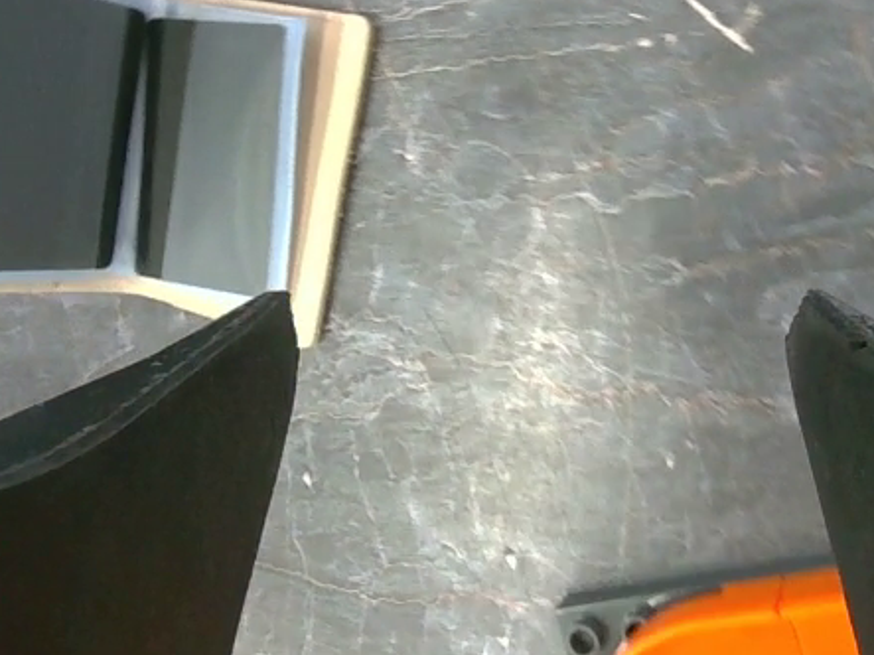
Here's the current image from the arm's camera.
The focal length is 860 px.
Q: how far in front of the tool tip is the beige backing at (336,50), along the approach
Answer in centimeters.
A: 12.2
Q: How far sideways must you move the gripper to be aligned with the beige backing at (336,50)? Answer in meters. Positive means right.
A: -0.064
